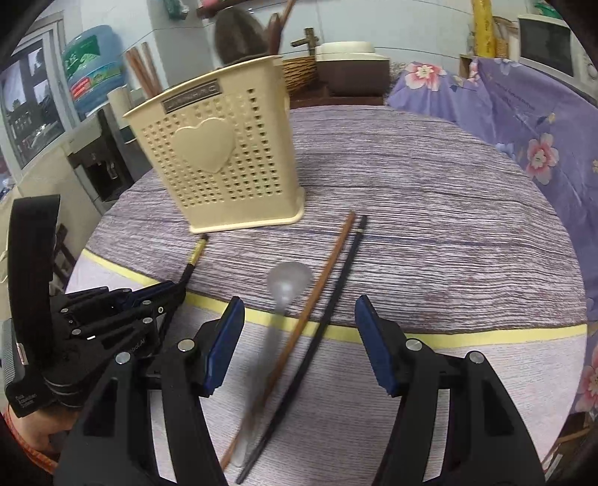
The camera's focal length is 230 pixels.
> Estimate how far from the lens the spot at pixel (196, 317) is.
About 17.1 cm.
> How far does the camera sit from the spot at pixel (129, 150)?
Somewhere near 68.7 cm.
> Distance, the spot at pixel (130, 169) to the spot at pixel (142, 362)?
About 96.9 cm.
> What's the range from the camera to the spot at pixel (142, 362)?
That's 6.5 cm.
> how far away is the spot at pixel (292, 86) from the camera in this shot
The camera is 66.9 cm from the spot at pixel (292, 86).
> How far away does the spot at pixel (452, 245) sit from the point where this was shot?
That's 17.3 cm.
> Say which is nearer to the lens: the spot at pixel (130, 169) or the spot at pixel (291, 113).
The nearer one is the spot at pixel (291, 113).
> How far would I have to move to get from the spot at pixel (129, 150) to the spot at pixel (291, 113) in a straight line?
Approximately 69.4 cm.
